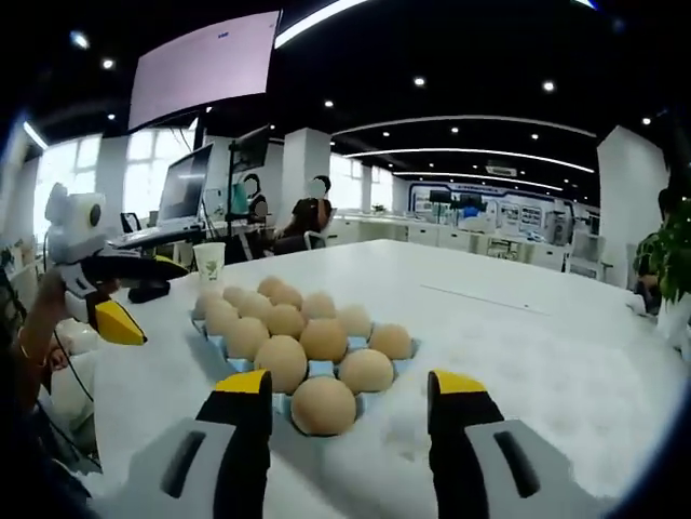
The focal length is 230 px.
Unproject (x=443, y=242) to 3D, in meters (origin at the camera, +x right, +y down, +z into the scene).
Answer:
(1.105, -0.299, 2.517)

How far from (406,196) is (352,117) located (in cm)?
261.5

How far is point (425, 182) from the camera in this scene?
5.438 meters

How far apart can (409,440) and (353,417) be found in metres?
0.036

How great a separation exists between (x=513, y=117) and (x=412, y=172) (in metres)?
3.158

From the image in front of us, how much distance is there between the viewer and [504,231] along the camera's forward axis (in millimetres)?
2651

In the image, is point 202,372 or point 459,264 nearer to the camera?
point 202,372

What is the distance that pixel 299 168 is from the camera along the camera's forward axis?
13.366ft

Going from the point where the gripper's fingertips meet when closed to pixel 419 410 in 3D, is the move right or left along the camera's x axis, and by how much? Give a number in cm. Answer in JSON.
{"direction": "right", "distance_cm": 3.3}

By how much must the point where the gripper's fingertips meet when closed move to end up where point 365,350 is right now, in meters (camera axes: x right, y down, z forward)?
(0.001, 0.006, 0.035)

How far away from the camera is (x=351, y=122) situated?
390.9cm

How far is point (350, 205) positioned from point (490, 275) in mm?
5349

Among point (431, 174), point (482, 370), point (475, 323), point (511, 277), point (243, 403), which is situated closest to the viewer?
point (243, 403)

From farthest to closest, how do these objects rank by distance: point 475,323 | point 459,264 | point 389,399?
point 459,264, point 475,323, point 389,399

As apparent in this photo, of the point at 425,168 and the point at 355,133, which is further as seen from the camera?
the point at 425,168

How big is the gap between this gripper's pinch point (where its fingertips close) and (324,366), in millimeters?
45

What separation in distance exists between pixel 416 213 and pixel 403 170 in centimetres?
119.5

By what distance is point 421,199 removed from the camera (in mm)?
5544

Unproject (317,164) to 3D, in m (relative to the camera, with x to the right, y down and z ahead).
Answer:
(-0.639, -2.114, 4.311)

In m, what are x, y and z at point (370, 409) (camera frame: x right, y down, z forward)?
(0.014, 0.088, 0.123)

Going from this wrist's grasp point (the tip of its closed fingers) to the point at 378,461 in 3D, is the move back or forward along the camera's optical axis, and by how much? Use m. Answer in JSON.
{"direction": "back", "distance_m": 0.042}

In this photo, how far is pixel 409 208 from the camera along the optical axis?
18.690 feet

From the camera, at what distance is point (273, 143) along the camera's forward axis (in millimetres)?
4652

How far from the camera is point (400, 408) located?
0.403 ft

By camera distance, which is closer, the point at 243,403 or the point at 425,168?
the point at 243,403

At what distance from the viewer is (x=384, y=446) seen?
0.095 metres

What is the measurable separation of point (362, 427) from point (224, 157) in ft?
17.120
